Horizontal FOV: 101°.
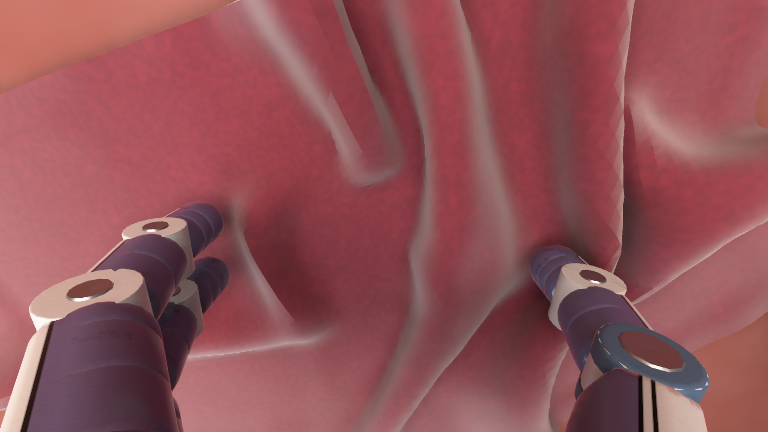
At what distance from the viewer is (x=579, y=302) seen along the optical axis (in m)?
0.09

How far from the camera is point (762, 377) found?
7.13 inches

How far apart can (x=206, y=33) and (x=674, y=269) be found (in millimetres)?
186

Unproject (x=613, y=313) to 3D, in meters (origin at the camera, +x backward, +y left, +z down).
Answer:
(-0.085, -0.061, 0.026)

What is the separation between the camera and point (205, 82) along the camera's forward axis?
0.12m

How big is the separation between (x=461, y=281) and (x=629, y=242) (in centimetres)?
7.0

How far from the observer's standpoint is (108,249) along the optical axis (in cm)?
14.4

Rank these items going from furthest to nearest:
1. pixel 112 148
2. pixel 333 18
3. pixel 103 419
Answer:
pixel 112 148 > pixel 333 18 > pixel 103 419

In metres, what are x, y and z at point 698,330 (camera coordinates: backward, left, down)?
(-0.162, -0.159, 0.058)

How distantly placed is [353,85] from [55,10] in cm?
11.3

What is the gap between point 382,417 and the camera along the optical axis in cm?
15.3

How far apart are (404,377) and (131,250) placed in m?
0.11

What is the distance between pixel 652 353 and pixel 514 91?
9.2 cm

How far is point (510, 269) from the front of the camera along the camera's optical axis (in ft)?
0.42

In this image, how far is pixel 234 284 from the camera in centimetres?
15.0

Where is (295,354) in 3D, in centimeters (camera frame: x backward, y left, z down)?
(-16.7, 4.6, 7.2)

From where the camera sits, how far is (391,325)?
0.527ft

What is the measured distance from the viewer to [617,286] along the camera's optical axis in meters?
0.10

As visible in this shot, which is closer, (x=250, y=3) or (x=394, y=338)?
(x=250, y=3)

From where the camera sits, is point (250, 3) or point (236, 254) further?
point (236, 254)

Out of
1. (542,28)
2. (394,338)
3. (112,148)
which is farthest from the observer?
(394,338)

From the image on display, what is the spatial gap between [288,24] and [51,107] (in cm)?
10.6

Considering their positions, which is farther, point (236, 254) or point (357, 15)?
point (236, 254)
